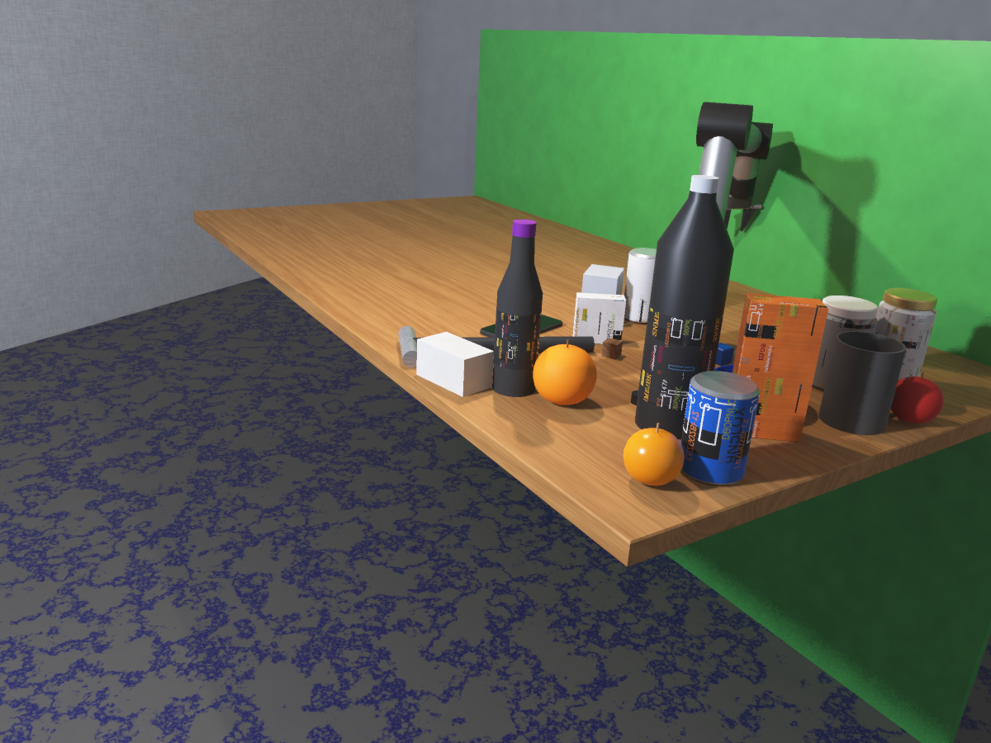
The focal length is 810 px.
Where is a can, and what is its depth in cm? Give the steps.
Pixel: (639, 284)
Opposite edges: (633, 322), (643, 247)
Apparent size = √((643 - 633)² + (322 - 247)²) = 76 px
Actual size ≈ 12.9 cm
Depth = focal length · actual size / apparent size = 810 · 12.9 / 76 = 137.5 cm
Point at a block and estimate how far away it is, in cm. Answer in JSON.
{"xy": [724, 354], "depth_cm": 123.5}
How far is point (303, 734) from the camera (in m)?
1.460
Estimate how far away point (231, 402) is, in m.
2.755
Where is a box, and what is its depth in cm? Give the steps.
Pixel: (599, 316)
Opposite edges: (575, 316), (623, 320)
Apparent size = √((623 - 575)² + (320 - 316)²) = 48 px
Actual size ≈ 7.6 cm
Depth = focal length · actual size / apparent size = 810 · 7.6 / 48 = 128.2 cm
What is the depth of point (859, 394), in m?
1.016
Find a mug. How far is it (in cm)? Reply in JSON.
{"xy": [861, 382], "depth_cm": 101.0}
